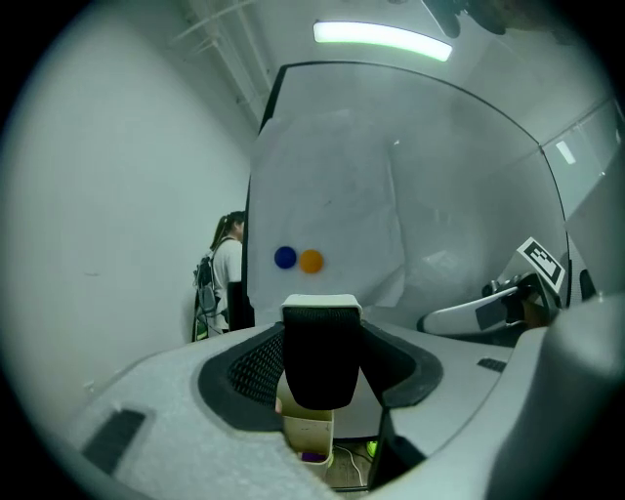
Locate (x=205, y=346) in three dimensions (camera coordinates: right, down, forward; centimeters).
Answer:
(-5.8, 5.1, 5.9)

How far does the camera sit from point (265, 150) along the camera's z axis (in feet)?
0.654

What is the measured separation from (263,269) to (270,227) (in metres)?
0.059

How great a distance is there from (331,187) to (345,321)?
0.556 feet

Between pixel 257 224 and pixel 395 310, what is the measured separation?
0.741ft

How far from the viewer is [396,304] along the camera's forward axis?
178 mm

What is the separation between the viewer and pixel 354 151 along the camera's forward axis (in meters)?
0.188

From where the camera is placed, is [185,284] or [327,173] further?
[185,284]

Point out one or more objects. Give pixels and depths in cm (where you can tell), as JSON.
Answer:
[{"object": "orange magnet", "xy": [313, 261], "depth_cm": 18.7}, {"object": "backpack", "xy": [205, 277]}, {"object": "eraser", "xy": [321, 354], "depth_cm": 9.4}]

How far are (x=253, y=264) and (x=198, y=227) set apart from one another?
1.521 m

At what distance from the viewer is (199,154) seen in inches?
46.14

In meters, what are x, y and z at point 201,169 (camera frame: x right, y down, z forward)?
(-1.206, -0.859, 1.226)

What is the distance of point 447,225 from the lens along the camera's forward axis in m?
0.177

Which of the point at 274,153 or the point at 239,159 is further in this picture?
the point at 239,159

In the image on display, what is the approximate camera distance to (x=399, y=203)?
0.189m

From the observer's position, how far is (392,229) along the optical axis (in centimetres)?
18.1

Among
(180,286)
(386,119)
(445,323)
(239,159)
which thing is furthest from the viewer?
(239,159)

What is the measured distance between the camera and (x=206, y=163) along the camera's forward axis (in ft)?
4.205
